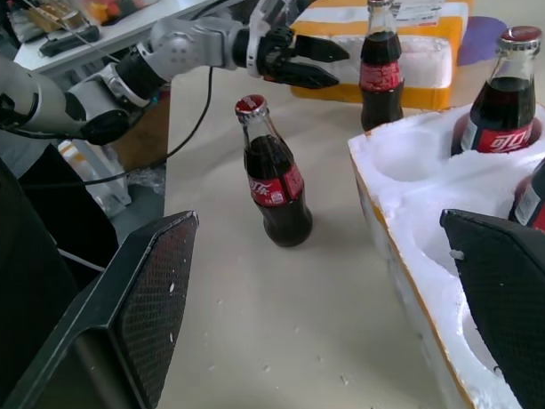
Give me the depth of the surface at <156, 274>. approximately 7.0 centimetres
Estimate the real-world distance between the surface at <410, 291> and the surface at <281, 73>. approximately 28.3 centimetres
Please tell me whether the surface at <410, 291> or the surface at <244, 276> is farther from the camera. the surface at <244, 276>
